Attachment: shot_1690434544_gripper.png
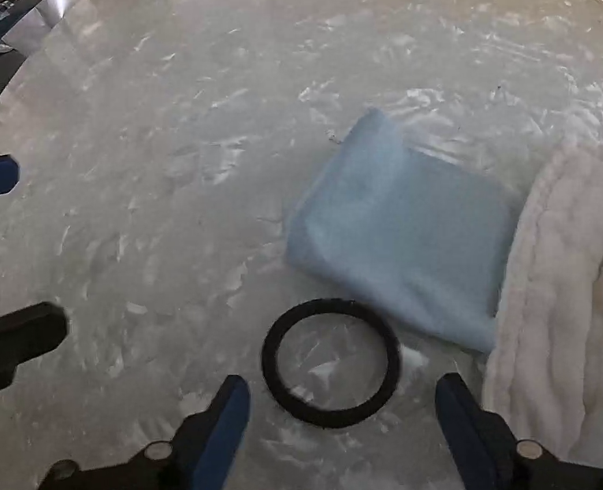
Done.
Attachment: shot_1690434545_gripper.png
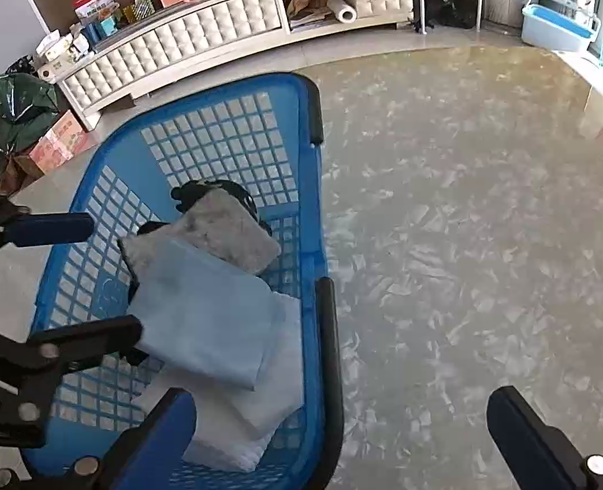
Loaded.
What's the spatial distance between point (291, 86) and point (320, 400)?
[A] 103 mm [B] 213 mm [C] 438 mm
[B] 213 mm

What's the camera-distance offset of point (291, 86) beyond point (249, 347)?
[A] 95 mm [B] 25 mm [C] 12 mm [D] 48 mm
[D] 48 mm

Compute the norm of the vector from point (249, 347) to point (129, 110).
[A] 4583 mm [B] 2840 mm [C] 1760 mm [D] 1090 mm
[C] 1760 mm

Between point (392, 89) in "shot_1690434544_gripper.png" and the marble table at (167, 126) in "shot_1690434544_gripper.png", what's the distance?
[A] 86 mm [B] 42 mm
[A] 86 mm

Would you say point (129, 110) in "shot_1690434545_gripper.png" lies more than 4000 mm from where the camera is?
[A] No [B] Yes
[A] No

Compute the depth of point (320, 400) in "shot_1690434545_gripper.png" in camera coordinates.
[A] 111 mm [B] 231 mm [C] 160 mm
[A] 111 mm

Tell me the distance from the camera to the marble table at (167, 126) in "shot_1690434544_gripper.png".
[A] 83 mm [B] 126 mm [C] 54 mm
[B] 126 mm

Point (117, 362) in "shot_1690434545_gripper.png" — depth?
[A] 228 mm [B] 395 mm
[A] 228 mm

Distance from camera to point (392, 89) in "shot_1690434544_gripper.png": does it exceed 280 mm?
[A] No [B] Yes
[A] No

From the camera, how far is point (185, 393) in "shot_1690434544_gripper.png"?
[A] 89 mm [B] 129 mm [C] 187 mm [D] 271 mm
[A] 89 mm

